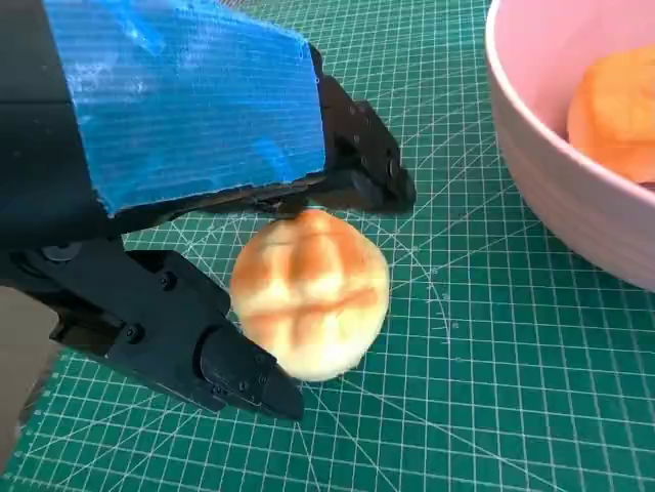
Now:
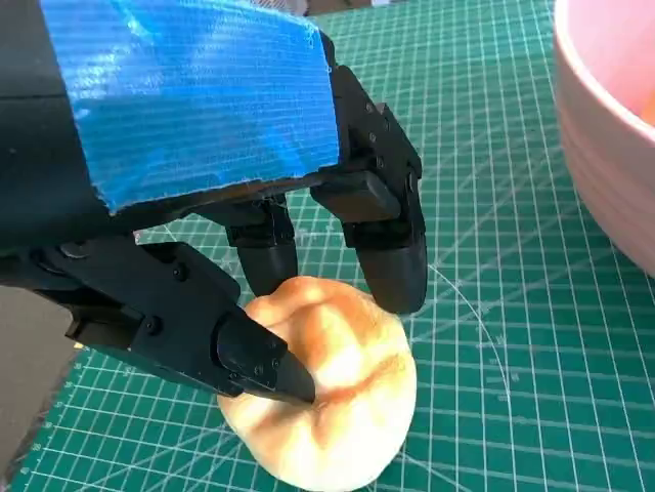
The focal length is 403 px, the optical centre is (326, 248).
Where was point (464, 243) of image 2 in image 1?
[420, 215]
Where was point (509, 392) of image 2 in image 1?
[449, 338]
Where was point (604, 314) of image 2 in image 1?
[531, 274]
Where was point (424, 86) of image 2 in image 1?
[392, 70]
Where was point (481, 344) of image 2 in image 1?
[430, 301]
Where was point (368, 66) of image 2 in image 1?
[343, 49]
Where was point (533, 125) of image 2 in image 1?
[487, 110]
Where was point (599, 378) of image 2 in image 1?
[521, 324]
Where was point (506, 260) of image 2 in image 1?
[454, 230]
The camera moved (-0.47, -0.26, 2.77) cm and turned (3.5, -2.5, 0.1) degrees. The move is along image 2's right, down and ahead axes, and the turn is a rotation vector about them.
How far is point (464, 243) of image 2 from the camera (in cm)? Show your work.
Match in image 1: (420, 215)
Lens distortion: small
With the camera's turn undone = (420, 215) rotated by (-3.5, 2.5, -0.1) degrees = (438, 239)
Disparity in x = 438 - 464 = -26 px
Pixels from centre = 438 - 326 = 112 px
Depth = (focal length * move right - pixels from centre * move ahead) / disparity = (403 * (-0.47) - 112 * 2.77) / (-26) = (-189.41 - 310.24) / (-26) = -499.65 / (-26) = 19.2 cm
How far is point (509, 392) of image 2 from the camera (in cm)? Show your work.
Match in image 1: (449, 338)
Lens distortion: small
With the camera's turn undone = (449, 338) rotated by (-3.5, 2.5, -0.1) degrees = (471, 366)
Disparity in x = 471 - 509 = -38 px
Pixels from centre = 471 - 326 = 145 px
Depth = (focal length * move right - pixels from centre * move ahead) / disparity = (403 * (-0.47) - 145 * 2.77) / (-38) = (-189.41 - 401.65) / (-38) = -591.06 / (-38) = 15.6 cm
